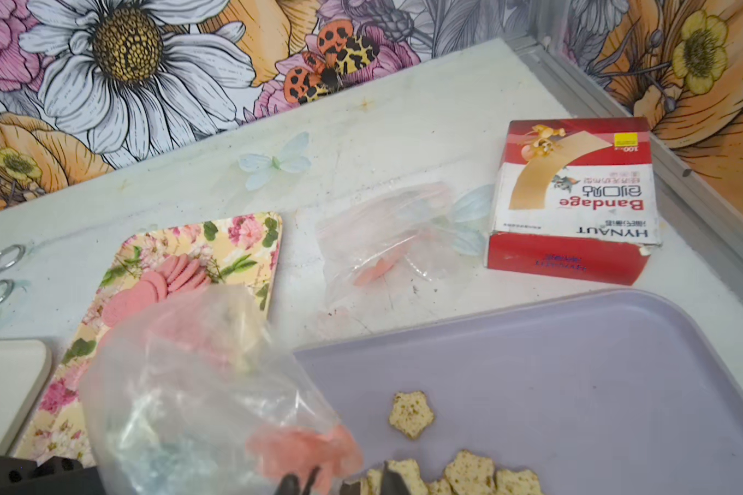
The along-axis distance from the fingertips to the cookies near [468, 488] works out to 3.1 inches.
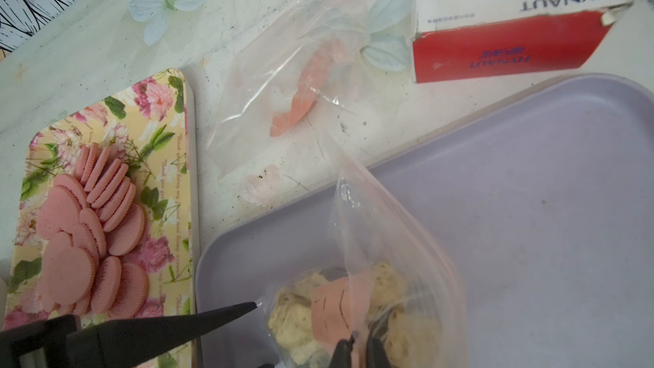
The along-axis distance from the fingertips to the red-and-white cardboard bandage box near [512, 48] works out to 4.7 inches.
